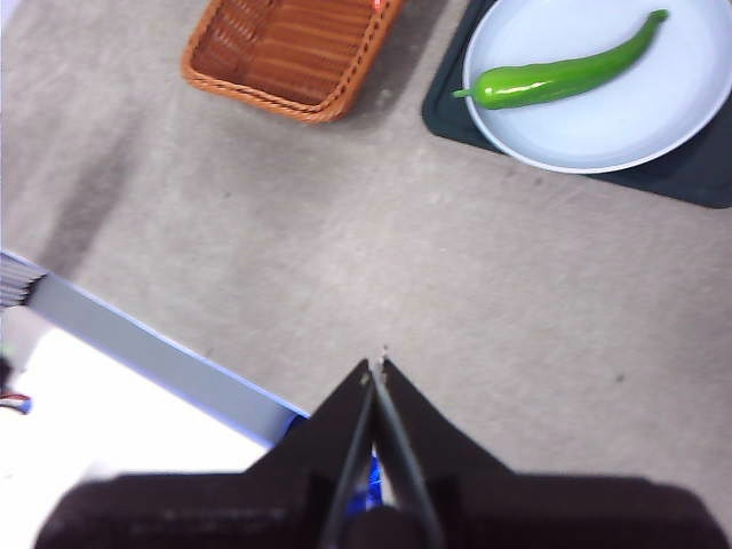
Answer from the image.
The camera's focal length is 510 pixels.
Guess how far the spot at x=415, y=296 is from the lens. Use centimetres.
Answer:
The spot at x=415, y=296 sits about 43.1 cm away.
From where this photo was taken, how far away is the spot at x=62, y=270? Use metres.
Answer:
Approximately 0.563 m.
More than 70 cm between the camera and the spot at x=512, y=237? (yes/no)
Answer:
no
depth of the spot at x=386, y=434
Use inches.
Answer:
Its depth is about 4.1 in.
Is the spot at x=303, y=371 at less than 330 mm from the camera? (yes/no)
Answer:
no
